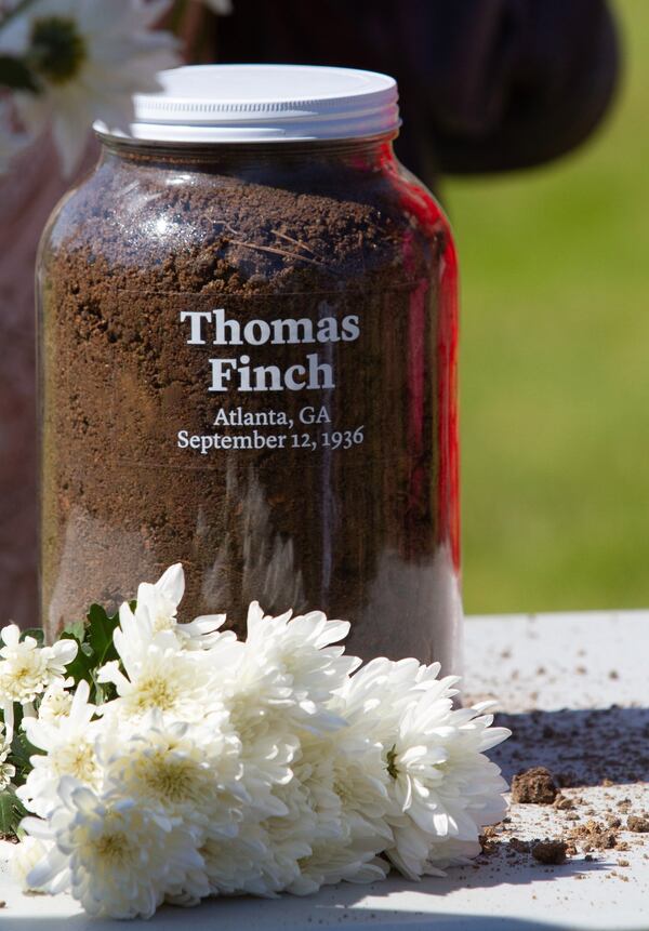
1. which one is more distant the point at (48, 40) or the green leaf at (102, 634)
the green leaf at (102, 634)
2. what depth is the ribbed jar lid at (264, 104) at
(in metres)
around 0.922m
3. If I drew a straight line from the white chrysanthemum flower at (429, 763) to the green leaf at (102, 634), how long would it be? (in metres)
around 0.127m
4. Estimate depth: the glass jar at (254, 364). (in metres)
around 0.917m
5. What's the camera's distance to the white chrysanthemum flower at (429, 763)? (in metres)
around 0.863m
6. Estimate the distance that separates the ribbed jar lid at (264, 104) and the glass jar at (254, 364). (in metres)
around 0.094m
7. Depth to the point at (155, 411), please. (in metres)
around 0.930m
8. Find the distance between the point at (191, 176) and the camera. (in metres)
around 0.943m
